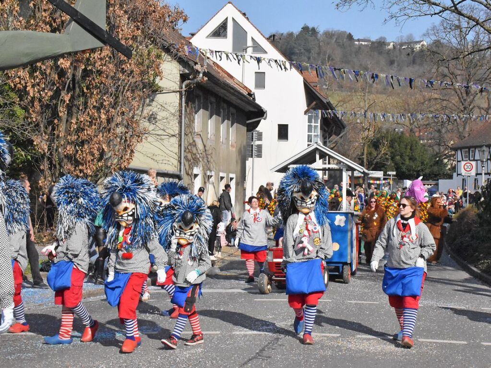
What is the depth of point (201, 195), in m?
17.562
